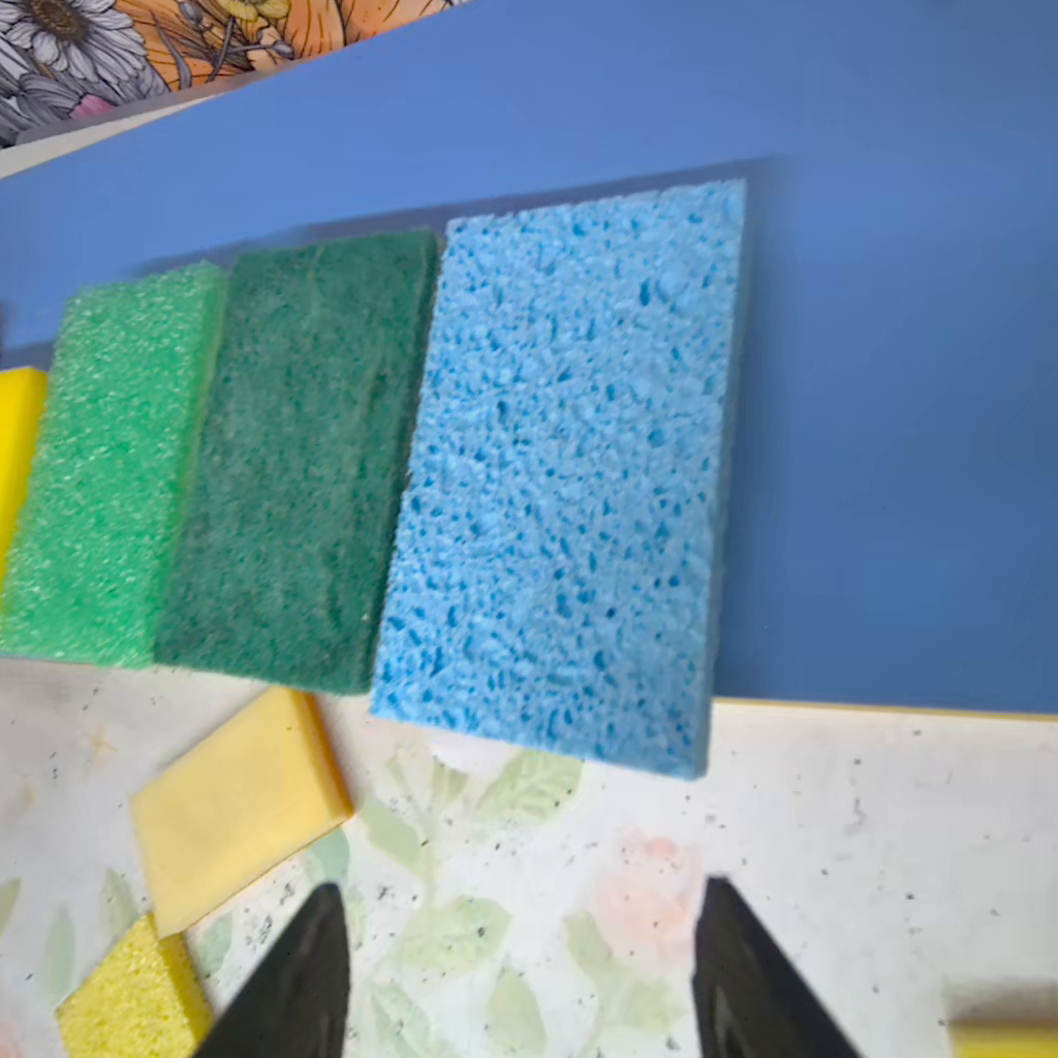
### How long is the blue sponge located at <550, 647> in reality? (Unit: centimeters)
11.7 cm

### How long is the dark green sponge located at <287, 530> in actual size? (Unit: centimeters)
11.0 cm

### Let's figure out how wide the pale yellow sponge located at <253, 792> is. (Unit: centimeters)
7.3 cm

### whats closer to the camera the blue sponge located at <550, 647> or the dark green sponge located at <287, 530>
The blue sponge

